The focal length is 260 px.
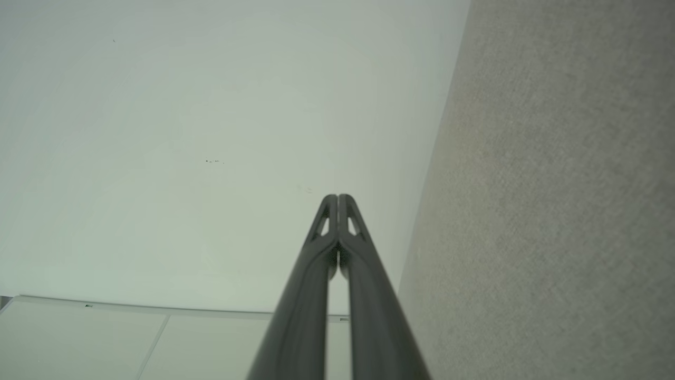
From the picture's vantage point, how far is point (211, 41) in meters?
0.504

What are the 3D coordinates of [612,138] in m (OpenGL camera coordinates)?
(0.140, 0.024, -0.123)

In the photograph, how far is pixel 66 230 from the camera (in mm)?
774

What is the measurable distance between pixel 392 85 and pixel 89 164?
80.6 centimetres

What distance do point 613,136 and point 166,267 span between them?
3.708 ft

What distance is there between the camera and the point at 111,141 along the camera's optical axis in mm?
633

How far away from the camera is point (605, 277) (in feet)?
0.418

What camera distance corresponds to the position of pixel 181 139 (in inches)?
24.86

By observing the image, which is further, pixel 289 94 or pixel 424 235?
pixel 289 94

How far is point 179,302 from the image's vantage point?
95.3 centimetres

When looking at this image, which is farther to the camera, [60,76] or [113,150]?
[113,150]

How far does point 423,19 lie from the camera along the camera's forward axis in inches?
18.63

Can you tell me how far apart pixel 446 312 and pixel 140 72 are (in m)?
0.722

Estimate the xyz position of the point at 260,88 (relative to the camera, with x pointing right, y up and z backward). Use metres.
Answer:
(-0.162, 0.212, -0.556)

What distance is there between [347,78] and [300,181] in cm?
28.7

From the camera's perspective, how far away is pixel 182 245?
33.37 inches

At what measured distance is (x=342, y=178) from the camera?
68.4 centimetres

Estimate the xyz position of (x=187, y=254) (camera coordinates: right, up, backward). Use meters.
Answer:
(-0.507, -0.232, -0.871)

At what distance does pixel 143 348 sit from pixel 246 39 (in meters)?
0.957

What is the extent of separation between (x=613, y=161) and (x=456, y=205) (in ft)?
0.569

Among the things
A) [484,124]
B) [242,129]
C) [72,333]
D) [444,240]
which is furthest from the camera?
[72,333]

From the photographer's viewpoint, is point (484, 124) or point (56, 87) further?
point (56, 87)

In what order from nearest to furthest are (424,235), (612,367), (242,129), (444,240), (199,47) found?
(612,367), (444,240), (424,235), (199,47), (242,129)
